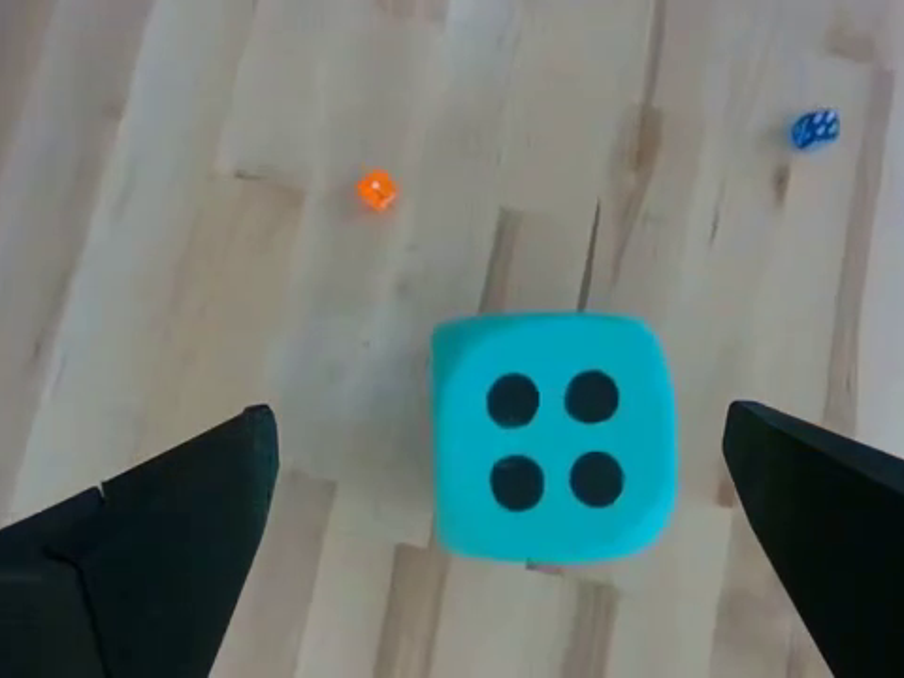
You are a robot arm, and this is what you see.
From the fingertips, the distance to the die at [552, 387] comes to 88 mm.
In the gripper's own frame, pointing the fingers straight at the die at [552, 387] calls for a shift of 18 mm to the right and 27 mm down.
